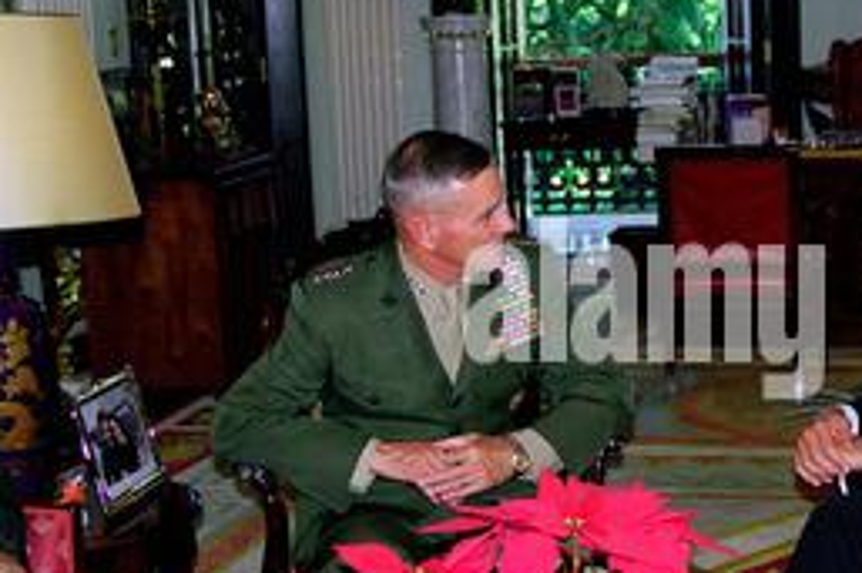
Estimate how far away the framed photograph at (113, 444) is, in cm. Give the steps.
Opposite edges: (98, 381), (132, 504)
Real size ≈ 24.4 cm
Apparent size = √((132 - 98)² + (504 - 381)²) = 128 px
Focal length ≈ 2120 px
Distance from the camera = focal length · real size / apparent size = 2120 · 24.4 / 128 = 404.1 cm
